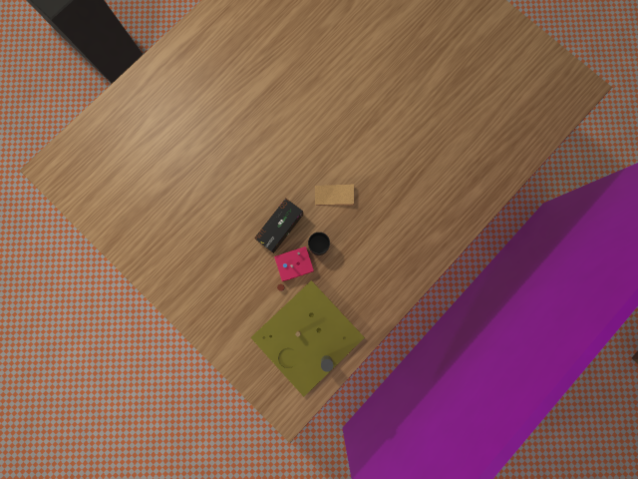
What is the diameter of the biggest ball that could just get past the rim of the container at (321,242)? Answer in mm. 50
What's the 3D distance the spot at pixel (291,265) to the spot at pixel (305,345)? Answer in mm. 197
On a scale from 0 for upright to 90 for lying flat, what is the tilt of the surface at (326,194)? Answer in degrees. 79
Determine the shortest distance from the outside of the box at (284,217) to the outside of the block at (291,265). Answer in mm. 11
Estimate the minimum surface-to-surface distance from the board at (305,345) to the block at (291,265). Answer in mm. 19
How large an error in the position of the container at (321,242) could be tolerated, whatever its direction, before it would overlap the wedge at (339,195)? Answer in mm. 78
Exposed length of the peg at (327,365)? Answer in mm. 61
